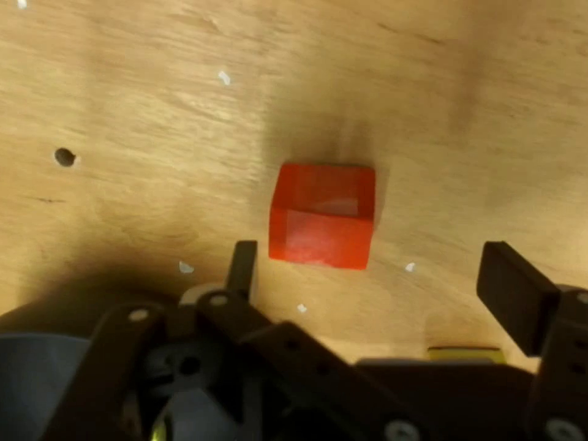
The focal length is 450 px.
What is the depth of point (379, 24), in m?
0.166
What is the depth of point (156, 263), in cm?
23.0
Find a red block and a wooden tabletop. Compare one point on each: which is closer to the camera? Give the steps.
Red block: at (322, 217), depth: about 16.8 cm
Wooden tabletop: at (144, 109), depth: about 19.1 cm
Comparison: 16.8 < 19.1
Closer: red block
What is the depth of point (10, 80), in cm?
19.1
